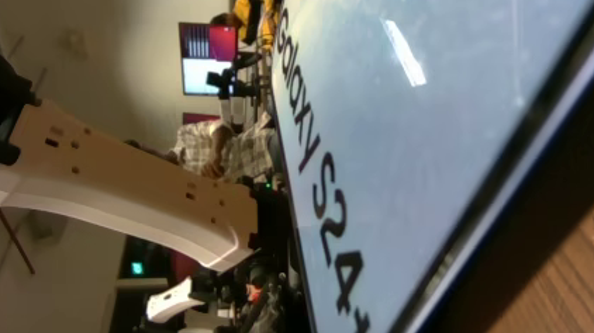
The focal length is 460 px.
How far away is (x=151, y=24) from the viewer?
3.523 metres

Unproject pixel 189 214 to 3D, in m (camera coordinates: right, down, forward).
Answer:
(-0.082, 0.036, 0.358)

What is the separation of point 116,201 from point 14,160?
6.9 centimetres

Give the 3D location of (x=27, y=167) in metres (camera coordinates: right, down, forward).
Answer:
(-0.168, 0.000, 0.293)

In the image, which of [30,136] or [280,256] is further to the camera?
[280,256]

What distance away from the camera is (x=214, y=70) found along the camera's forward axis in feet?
8.310

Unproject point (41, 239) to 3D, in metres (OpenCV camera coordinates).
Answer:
(-2.080, 0.592, 3.847)

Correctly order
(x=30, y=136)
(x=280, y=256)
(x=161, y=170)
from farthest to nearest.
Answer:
(x=280, y=256) > (x=161, y=170) > (x=30, y=136)

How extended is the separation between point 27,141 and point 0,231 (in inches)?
153.66

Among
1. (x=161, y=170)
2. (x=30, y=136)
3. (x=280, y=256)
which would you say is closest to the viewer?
(x=30, y=136)

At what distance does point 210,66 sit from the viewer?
8.295 ft

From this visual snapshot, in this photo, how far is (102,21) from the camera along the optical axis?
352.2 centimetres

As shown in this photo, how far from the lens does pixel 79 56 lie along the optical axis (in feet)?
12.021

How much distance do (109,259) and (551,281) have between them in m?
4.231

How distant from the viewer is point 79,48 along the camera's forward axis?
363.0 centimetres

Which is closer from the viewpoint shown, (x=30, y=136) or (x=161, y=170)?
(x=30, y=136)

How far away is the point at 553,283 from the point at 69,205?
305mm

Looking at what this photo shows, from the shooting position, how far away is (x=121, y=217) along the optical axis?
1.120 feet

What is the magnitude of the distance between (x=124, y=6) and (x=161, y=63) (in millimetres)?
503

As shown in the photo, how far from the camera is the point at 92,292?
3.793 m

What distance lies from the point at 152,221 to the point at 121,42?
143.44 inches

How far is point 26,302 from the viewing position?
3480 millimetres
